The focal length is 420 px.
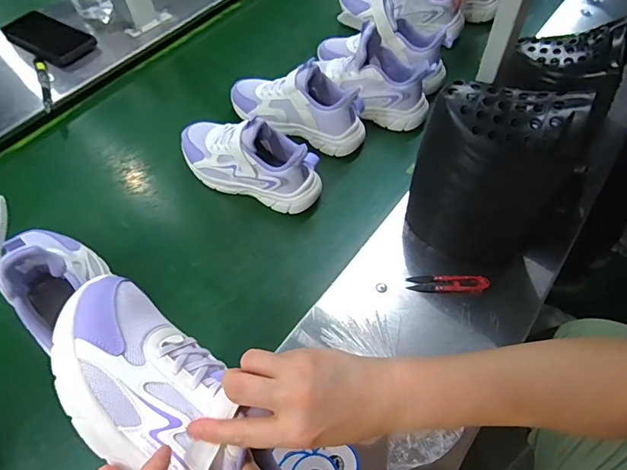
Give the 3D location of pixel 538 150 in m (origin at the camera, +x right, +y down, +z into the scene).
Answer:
(0.224, -0.084, 0.408)

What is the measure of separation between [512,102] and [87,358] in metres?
0.441

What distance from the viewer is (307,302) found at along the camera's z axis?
1.819 ft

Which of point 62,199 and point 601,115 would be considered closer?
point 601,115

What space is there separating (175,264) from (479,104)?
43.3cm

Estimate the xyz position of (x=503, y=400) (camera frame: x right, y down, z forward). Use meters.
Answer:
(0.140, 0.122, 0.291)

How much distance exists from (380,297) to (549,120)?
0.885 ft

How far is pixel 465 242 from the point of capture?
1.696 ft

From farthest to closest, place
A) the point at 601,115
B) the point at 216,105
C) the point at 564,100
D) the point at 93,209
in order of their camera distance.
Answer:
1. the point at 216,105
2. the point at 93,209
3. the point at 601,115
4. the point at 564,100

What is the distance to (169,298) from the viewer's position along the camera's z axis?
567mm

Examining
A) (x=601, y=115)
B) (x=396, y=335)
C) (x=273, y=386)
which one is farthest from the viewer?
(x=601, y=115)

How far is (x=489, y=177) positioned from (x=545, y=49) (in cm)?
21.3

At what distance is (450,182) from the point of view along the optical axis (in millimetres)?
474

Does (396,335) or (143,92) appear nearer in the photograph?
(396,335)

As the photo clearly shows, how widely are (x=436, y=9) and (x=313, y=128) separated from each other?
0.356m

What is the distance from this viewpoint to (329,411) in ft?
0.907

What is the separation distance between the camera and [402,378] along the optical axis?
0.296 m

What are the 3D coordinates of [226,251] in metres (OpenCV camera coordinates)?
(-0.119, 0.025, 0.603)

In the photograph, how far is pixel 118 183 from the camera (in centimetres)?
69.3

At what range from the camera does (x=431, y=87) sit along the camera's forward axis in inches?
29.08

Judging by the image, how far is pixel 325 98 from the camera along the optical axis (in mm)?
697

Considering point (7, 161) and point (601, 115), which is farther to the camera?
point (7, 161)

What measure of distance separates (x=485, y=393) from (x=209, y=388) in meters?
0.208
